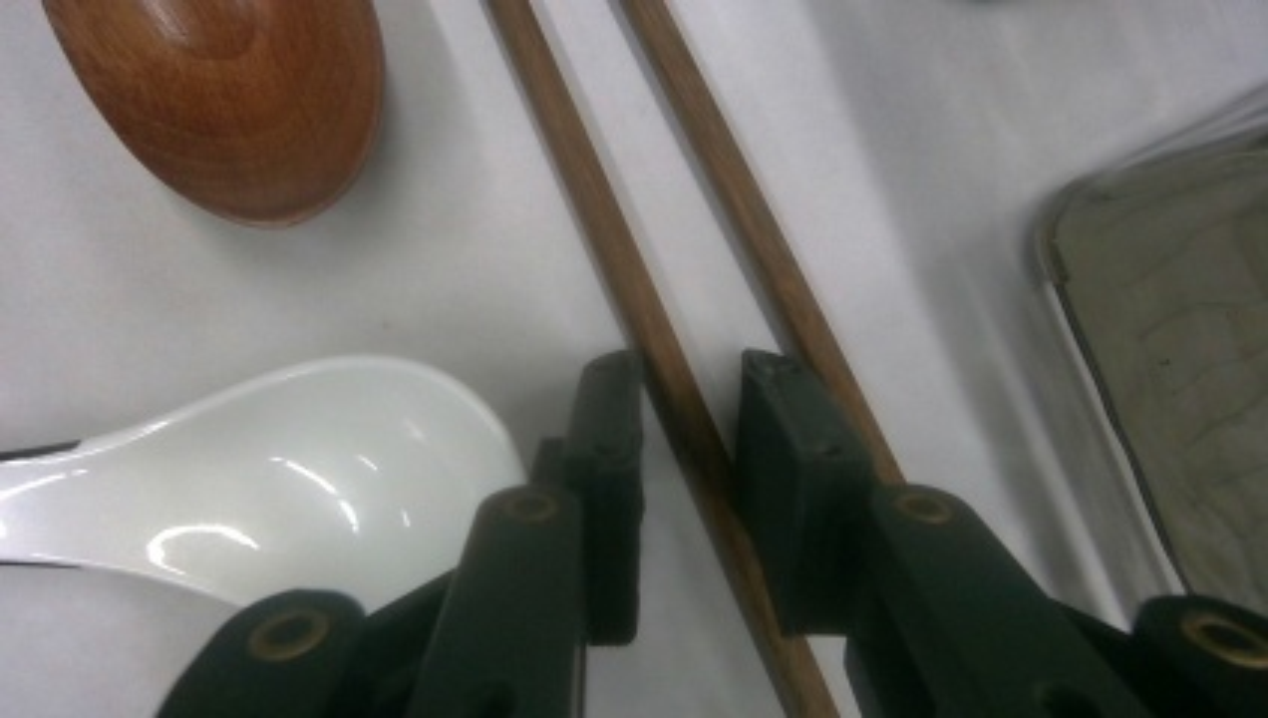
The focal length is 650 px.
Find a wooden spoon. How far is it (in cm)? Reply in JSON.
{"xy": [231, 82], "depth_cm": 8.4}
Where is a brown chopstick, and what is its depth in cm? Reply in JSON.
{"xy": [674, 393], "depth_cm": 9.7}
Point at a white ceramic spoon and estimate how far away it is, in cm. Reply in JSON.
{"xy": [309, 483], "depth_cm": 9.5}
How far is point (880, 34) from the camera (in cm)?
10.8
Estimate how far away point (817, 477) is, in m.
0.068
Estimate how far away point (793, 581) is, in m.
0.070
